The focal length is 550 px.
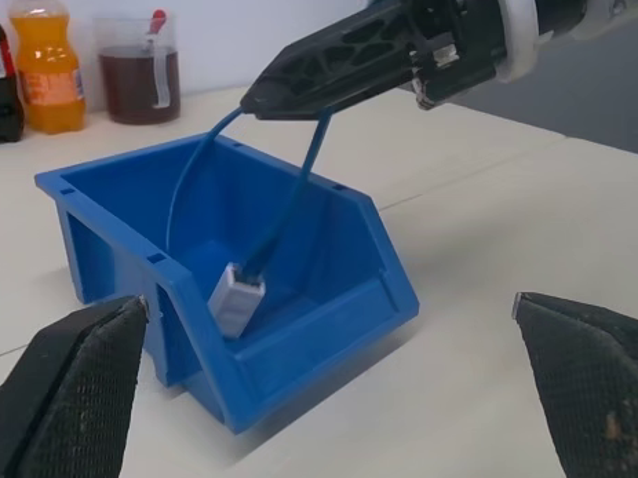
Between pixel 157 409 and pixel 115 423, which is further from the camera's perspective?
pixel 157 409

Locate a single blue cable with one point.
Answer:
(211, 135)

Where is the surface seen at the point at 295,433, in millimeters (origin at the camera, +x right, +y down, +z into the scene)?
(-12, 98, 274)

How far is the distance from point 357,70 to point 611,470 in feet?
0.631

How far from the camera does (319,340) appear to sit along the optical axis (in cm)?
26.1

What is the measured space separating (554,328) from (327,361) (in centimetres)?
17.9

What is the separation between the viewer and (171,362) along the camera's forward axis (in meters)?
0.262

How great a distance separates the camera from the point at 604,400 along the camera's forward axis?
7.7cm

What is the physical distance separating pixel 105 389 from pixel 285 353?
17.2cm

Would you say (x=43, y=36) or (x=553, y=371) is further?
(x=43, y=36)

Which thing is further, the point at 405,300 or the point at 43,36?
the point at 43,36

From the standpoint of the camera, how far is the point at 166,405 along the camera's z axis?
0.283 metres

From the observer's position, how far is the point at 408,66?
9.39 inches

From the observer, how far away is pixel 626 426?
7.2cm

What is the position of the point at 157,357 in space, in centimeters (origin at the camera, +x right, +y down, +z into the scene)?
(-7.9, 5.8, 26.6)

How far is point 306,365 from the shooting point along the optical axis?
10.06 inches

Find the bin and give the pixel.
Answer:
[320, 225]

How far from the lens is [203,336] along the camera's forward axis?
0.227 m

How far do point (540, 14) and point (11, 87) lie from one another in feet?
1.900
